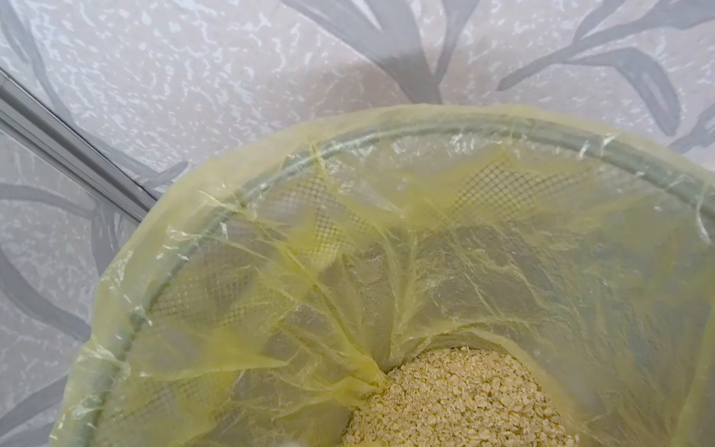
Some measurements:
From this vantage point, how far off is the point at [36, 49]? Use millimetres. 381 millimetres
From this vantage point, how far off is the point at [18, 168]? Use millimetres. 435 millimetres
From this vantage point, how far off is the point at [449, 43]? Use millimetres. 351 millimetres
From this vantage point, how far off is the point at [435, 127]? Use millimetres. 180 millimetres
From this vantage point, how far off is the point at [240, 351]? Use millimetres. 220 millimetres
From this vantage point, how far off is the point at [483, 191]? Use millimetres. 192 millimetres
